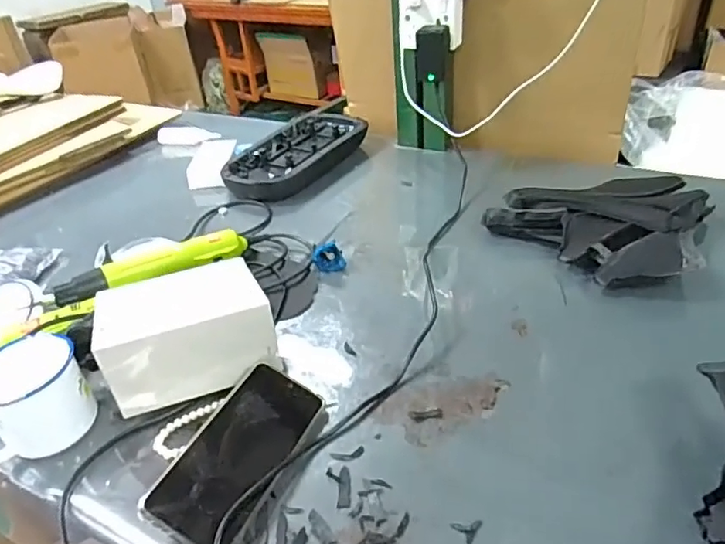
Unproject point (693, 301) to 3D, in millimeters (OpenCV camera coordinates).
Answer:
(397, 36, 662)

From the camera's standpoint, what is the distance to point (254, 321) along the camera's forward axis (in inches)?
20.61

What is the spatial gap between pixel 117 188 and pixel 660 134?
211.6 centimetres

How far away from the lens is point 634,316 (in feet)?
2.049

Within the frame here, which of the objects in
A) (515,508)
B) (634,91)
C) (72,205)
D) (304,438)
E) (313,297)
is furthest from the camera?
(634,91)

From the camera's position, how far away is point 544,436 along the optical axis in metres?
0.487

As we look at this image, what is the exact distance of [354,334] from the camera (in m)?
0.613

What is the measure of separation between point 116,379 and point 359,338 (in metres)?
0.246

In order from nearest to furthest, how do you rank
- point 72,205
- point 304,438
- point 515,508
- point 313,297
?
point 515,508, point 304,438, point 313,297, point 72,205

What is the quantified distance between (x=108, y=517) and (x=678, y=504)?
17.69 inches

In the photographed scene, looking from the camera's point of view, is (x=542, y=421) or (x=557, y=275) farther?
(x=557, y=275)

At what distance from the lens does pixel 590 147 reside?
2.855ft

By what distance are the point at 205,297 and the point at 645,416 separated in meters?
0.421

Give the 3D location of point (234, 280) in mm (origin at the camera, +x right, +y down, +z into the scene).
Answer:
(-126, 9, 545)

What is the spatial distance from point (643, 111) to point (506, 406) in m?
2.160

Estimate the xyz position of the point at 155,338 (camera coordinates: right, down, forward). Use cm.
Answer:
(-18.9, 6.1, 50.5)

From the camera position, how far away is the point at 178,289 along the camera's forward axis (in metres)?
0.544

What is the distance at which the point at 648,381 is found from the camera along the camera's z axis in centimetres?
53.2

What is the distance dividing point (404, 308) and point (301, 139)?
1.593 ft

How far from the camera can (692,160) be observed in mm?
2240

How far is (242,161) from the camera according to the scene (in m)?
0.928

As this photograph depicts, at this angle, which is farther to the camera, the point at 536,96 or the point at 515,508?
the point at 536,96

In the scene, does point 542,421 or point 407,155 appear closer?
point 542,421
